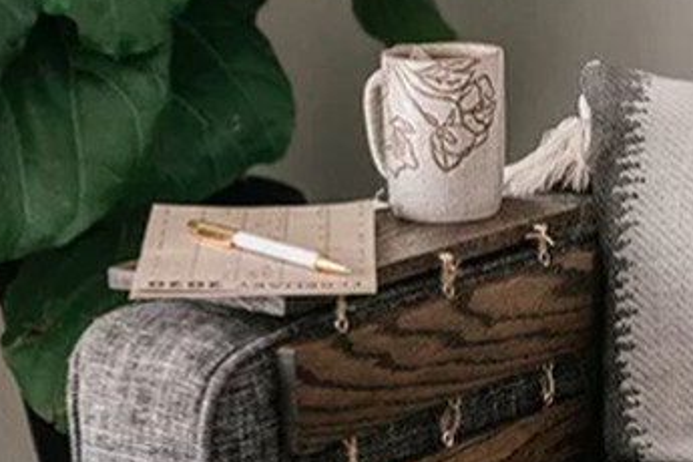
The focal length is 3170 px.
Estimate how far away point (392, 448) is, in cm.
202.9
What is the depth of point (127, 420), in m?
1.936
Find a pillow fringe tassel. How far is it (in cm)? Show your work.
Pixel: (555, 159)
Endpoints: (511, 195), (589, 127)
Size in pixels = sqrt((589 - 511)^2 + (195 - 127)^2) = 103 px
Actual size ≈ 7.1 cm
Depth = focal length * actual size / size in pixels = 3170 * 7.1 / 103 = 218.5 cm
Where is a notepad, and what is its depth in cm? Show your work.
Pixel: (252, 270)
Endpoints: (139, 260), (372, 246)
Size in pixels = sqrt((372 - 139)^2 + (260 - 246)^2) = 233 px
Actual size ≈ 14.7 cm
Depth = focal length * actual size / size in pixels = 3170 * 14.7 / 233 = 200.0 cm
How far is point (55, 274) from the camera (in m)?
2.539
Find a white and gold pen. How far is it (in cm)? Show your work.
Pixel: (264, 248)
Endpoints: (189, 225), (350, 272)
Size in pixels = sqrt((350 - 189)^2 + (272 - 225)^2) = 168 px
Actual size ≈ 10.6 cm
Depth = focal length * actual size / size in pixels = 3170 * 10.6 / 168 = 200.0 cm
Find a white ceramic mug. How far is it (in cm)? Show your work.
Pixel: (438, 129)
Endpoints: (432, 45), (446, 221)
Size in pixels = sqrt((446 - 432)^2 + (221 - 45)^2) = 177 px
Actual size ≈ 11.7 cm
Depth = focal length * actual size / size in pixels = 3170 * 11.7 / 177 = 209.5 cm
